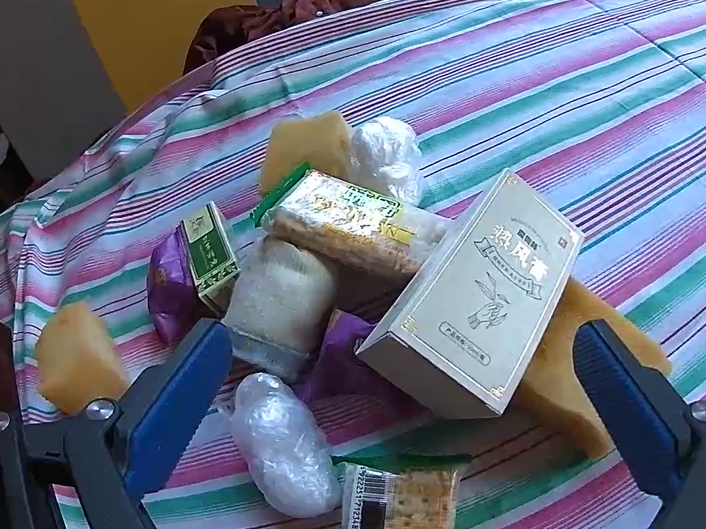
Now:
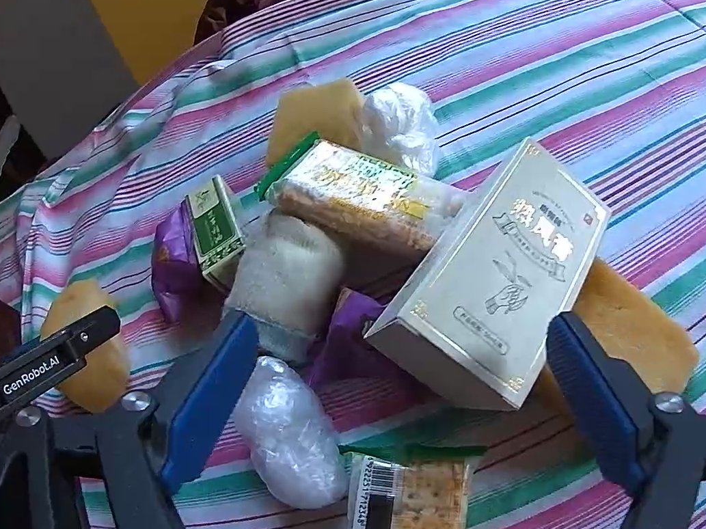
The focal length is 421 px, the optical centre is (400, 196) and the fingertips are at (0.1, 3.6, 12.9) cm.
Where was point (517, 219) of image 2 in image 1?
[496, 243]
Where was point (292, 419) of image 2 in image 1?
[289, 432]
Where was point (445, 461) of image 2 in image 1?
[434, 469]
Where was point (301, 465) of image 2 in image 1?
[296, 475]
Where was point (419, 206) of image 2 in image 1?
[405, 233]
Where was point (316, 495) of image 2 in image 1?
[312, 503]
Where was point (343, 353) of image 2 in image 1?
[335, 369]
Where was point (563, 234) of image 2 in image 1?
[539, 257]
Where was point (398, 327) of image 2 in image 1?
[389, 340]
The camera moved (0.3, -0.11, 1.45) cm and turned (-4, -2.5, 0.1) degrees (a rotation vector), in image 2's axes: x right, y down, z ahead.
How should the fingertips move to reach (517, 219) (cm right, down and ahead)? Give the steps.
Match in image 1: (496, 243)
Lens distortion: small
Corrected for the turn = (496, 243) rotated by (4, 2.5, -0.1) degrees = (515, 214)
Parallax in y = 214 - 219 = -5 px, too small to triangulate
Depth: about 15.6 cm
Right of the camera: about 4.5 cm
Down from the camera: about 0.9 cm
From the fingertips = (right, down, depth) - fingertips = (4.5, 0.9, 15.6) - (0.1, 3.6, 12.9) = (4.4, -2.7, 2.7) cm
Between the fingers? no
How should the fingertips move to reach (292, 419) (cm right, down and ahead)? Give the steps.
Match in image 1: (289, 432)
Lens distortion: too large to triangulate
Depth: about 15.2 cm
Right of the camera: about -4.5 cm
Down from the camera: about 9.2 cm
From the fingertips = (right, down, depth) - fingertips = (-4.5, 9.2, 15.2) - (0.1, 3.6, 12.9) = (-4.6, 5.6, 2.3) cm
Between the fingers? no
